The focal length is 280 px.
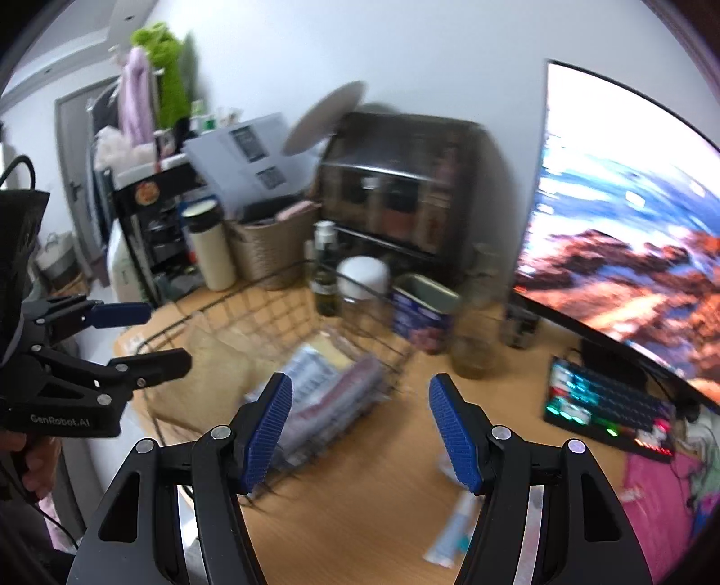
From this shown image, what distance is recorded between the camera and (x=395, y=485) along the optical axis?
0.25 metres

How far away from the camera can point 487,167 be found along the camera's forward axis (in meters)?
0.41

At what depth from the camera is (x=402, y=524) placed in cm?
21.3

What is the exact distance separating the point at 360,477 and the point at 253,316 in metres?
0.32

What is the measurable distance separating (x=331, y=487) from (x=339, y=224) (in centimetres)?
40.8

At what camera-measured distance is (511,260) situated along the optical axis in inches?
18.09

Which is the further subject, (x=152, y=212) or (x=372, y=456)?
(x=152, y=212)

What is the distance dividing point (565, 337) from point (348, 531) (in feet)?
1.58

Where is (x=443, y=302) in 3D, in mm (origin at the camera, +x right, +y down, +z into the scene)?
(119, -1, 374)

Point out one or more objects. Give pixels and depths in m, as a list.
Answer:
- basket [252, 311]: 0.458 m
- white-teal packet [455, 531]: 0.192 m

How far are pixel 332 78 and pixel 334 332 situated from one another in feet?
1.80

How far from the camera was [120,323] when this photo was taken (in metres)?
0.15

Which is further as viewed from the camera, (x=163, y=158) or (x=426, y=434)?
(x=163, y=158)

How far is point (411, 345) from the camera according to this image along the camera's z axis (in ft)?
1.36

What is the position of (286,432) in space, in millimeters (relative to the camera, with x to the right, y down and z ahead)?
(-63, 113, 218)

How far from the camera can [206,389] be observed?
0.23m

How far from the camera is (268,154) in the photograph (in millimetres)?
514

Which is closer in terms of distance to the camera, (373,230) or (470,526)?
(470,526)
